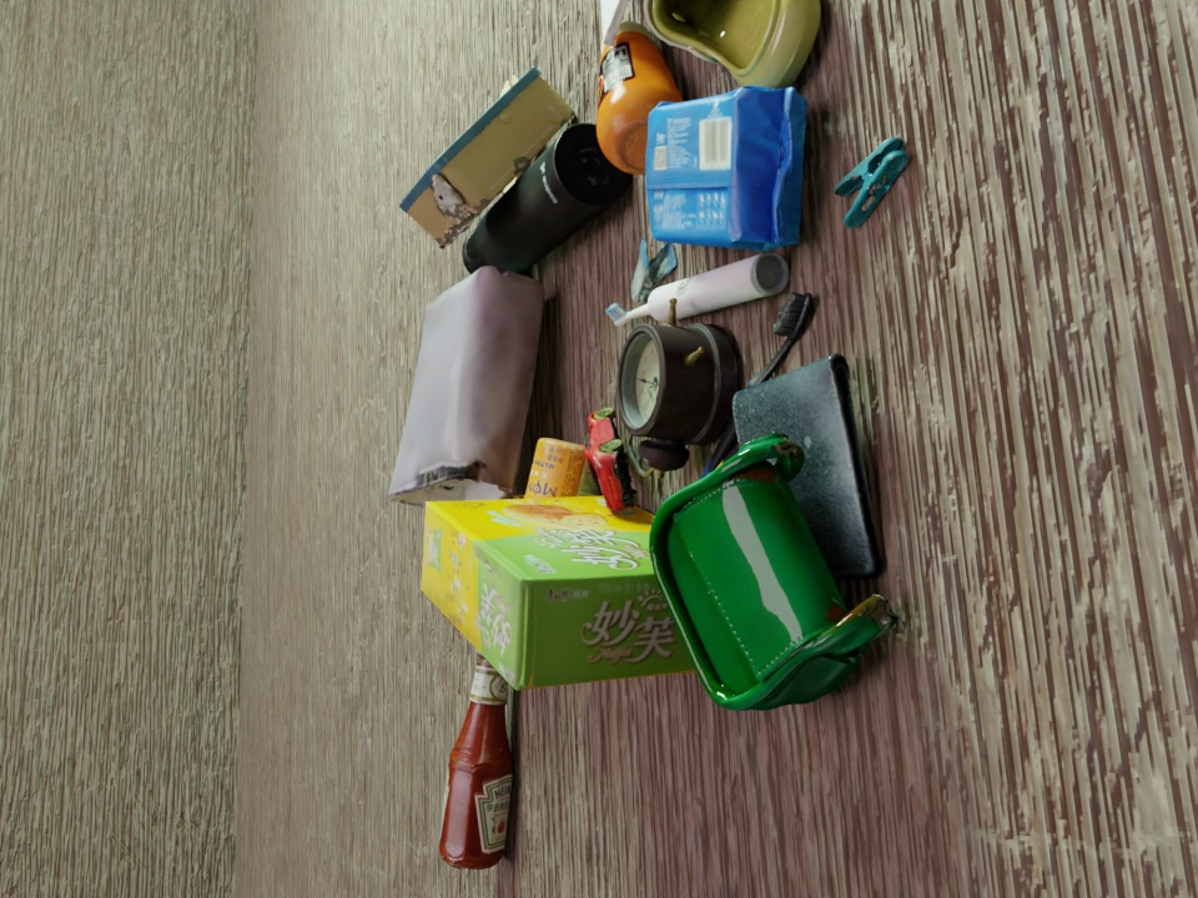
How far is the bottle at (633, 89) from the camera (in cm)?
84.7
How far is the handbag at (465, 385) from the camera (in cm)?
103.2
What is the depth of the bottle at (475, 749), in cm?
105.1
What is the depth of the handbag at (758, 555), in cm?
62.3
